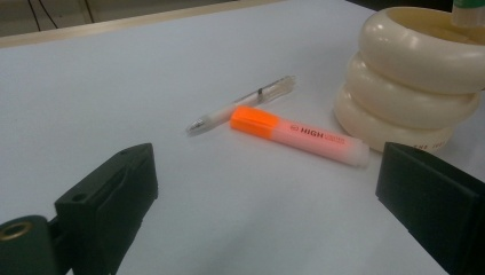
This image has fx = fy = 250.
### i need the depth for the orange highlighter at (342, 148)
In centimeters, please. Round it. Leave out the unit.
20

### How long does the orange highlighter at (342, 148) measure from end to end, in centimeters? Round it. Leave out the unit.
12

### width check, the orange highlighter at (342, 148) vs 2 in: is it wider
Nope.

